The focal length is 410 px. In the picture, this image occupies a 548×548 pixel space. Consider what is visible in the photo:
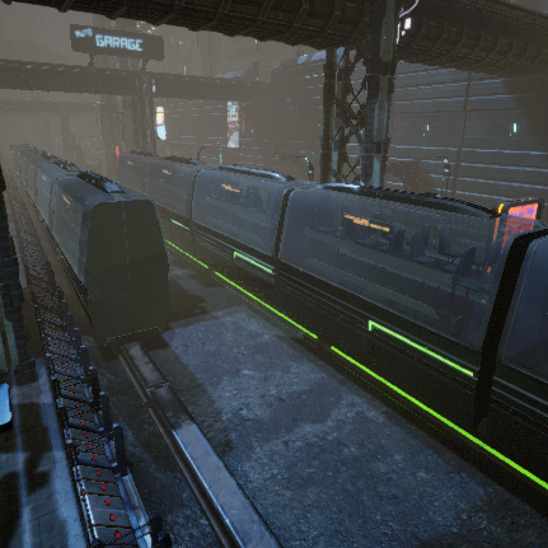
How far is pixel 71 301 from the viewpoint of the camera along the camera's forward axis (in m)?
18.6

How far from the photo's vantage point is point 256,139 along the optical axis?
4765 centimetres

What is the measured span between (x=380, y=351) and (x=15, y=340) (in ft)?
33.3

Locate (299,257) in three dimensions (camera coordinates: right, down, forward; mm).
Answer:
(981, -696, 16096)

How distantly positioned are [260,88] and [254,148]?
21.9 ft

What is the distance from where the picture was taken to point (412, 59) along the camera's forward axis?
59.8ft

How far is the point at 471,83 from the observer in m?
25.4

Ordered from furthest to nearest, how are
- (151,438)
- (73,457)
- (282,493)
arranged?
(151,438)
(282,493)
(73,457)

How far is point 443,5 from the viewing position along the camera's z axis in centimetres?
1536

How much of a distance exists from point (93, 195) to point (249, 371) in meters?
11.9

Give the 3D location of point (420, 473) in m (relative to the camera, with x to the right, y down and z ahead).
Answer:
(3.56, 4.84, 10.37)

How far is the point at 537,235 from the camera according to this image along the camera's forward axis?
933 centimetres

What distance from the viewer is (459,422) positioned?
10.6m

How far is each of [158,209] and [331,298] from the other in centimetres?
1713

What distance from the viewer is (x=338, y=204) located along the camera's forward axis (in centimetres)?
1964

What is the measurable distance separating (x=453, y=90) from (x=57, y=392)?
28184mm

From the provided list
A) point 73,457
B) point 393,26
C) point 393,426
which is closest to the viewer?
point 73,457

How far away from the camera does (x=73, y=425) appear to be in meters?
8.90

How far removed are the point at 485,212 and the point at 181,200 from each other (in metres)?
22.3

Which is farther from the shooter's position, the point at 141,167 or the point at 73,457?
the point at 141,167

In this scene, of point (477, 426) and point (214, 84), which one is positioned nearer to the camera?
point (477, 426)

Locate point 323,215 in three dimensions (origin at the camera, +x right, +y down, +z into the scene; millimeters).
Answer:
(1732, -2104, 14326)
